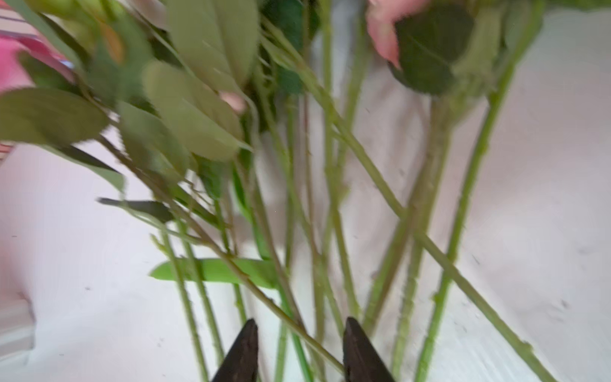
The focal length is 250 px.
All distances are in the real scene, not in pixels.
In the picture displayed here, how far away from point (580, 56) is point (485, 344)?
14.9 centimetres

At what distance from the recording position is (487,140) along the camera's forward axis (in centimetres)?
14.5

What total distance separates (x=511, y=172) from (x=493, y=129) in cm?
2.4

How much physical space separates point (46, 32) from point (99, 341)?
250 mm

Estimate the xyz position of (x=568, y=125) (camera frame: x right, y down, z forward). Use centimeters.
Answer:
(13.5, -3.2, 13.5)

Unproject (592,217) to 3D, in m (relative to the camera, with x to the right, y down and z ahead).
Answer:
(0.140, 0.012, 0.129)

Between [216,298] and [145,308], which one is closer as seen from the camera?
[216,298]

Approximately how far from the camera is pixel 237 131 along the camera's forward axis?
0.442 feet

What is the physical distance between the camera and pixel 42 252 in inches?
11.12

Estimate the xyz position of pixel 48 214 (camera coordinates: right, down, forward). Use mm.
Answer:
(-303, 26, 285)

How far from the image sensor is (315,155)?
7.04 inches

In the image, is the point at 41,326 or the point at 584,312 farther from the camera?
the point at 41,326

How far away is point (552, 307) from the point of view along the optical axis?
131 millimetres

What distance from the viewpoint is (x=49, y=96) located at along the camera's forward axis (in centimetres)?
11.4

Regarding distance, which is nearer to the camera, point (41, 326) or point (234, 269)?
point (234, 269)

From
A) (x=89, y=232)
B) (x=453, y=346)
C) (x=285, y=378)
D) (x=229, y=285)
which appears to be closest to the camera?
(x=453, y=346)

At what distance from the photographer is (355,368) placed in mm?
75

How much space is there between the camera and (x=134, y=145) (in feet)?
0.484

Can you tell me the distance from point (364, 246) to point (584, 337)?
0.107 meters

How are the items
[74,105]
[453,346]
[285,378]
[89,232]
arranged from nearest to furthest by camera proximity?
[74,105], [453,346], [285,378], [89,232]

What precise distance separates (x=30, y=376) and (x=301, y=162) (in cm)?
38.1

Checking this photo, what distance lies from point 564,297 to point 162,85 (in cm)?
21.5

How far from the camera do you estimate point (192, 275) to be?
0.164 meters
